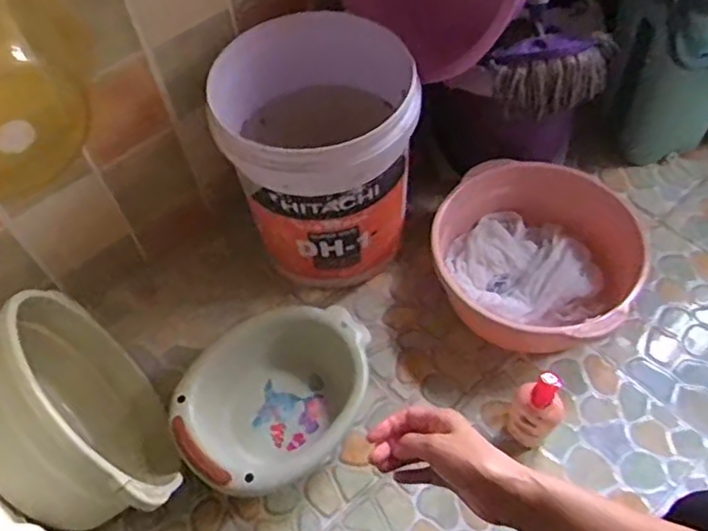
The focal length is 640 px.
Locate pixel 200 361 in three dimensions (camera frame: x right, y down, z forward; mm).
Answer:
(-238, 149, 996)

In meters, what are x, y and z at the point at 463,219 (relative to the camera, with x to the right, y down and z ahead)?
(0.199, -0.084, 1.168)

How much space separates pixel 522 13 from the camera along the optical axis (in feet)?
3.33

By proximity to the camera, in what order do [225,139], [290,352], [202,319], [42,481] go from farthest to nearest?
[202,319]
[290,352]
[225,139]
[42,481]

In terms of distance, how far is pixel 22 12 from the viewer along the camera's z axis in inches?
28.88

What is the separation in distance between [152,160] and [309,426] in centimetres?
50.5

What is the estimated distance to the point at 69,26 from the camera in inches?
30.95

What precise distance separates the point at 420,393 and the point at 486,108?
477 mm

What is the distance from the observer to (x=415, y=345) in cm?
105.7

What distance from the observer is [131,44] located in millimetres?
908

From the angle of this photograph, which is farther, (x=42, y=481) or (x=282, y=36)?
(x=282, y=36)

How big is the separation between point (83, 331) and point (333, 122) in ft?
1.67

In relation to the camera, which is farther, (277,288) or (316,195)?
(277,288)

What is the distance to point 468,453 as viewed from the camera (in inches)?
20.01

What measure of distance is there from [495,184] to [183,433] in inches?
24.82

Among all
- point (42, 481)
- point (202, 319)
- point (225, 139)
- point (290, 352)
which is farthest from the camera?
point (202, 319)

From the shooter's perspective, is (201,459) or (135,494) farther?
(201,459)

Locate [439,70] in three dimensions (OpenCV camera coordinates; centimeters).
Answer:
(15.0, -34.3, 113.0)

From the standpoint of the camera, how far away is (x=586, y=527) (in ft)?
1.54

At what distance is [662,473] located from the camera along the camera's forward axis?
0.94 meters

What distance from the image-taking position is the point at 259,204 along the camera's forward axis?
99.1 centimetres

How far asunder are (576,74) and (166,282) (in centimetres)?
75.7

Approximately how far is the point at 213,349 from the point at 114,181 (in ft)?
1.05
